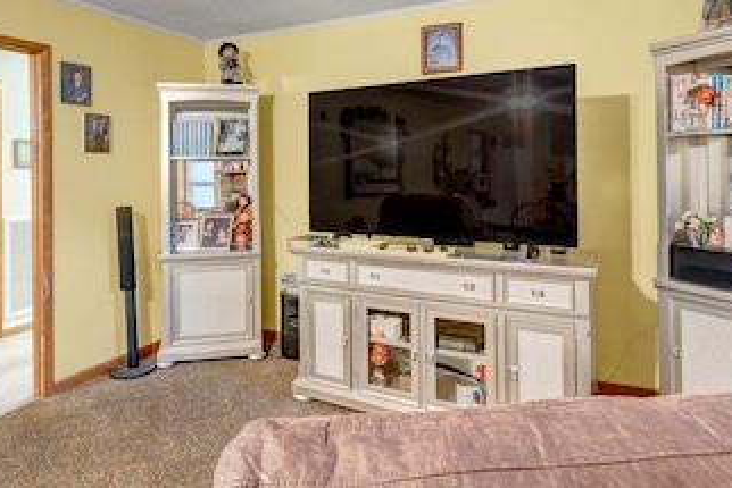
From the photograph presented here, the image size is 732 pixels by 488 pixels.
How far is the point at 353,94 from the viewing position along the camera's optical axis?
3103mm

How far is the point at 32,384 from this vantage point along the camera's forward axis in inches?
131

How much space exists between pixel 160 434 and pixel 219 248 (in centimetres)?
130

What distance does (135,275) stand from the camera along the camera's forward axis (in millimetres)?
3458

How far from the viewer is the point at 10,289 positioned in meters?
4.31

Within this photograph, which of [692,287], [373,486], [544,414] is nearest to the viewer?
[373,486]

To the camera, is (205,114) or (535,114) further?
(205,114)

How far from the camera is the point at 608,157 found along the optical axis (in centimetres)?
302

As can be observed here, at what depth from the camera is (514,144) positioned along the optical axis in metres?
2.69

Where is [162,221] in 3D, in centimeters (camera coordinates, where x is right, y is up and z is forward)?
(-137, 18, 354)

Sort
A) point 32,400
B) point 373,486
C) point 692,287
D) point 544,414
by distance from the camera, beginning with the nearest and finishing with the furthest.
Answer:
point 373,486, point 544,414, point 692,287, point 32,400

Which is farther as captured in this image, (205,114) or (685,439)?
(205,114)

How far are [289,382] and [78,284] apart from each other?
1.43 meters

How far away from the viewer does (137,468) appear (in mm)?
2493

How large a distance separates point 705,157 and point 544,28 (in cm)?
108

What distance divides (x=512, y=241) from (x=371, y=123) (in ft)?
3.33

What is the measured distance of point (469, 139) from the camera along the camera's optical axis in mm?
2799

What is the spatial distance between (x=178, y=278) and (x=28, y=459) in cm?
132

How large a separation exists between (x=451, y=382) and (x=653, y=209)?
1.38m

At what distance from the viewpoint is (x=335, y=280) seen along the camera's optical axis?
3.07 m

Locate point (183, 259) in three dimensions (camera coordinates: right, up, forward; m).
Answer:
(-1.23, -0.07, 3.56)

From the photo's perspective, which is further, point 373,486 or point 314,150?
point 314,150

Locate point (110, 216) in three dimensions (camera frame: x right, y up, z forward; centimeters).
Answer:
(-170, 20, 346)
